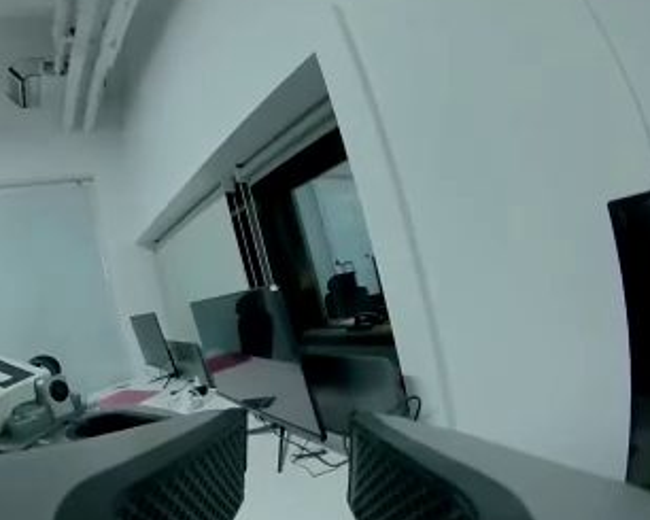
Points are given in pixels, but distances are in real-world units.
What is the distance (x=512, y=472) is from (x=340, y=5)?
3.070 ft

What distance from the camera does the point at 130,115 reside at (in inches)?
77.82

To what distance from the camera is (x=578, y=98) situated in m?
0.421

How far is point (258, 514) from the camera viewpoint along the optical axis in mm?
557

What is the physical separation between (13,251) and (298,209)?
2.097 metres

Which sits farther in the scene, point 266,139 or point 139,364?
point 139,364

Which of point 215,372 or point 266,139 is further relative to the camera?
point 266,139

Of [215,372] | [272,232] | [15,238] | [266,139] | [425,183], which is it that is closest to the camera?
[425,183]

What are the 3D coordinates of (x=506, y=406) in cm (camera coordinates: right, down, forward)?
(37.4, 29.7, 57.9)

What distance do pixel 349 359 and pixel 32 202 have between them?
2.497m

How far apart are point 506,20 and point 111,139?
273.1 centimetres

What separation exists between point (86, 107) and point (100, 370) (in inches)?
77.11

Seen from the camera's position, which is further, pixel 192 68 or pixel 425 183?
pixel 192 68

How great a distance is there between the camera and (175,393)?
1529 mm

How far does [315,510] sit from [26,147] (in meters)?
2.868

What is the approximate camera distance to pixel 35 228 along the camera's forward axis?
1.780 metres

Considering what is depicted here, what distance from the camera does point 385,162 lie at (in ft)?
2.221

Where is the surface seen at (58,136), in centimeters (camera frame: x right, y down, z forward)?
(-204.6, -96.8, 192.9)

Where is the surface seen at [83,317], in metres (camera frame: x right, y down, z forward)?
(-1.726, 0.413, 1.932)

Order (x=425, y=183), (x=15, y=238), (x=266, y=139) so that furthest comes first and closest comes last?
(x=15, y=238) > (x=266, y=139) > (x=425, y=183)

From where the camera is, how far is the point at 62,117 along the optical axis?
6.417 ft

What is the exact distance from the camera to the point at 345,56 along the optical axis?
69.5 centimetres

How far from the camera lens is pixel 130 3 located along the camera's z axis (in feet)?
3.922
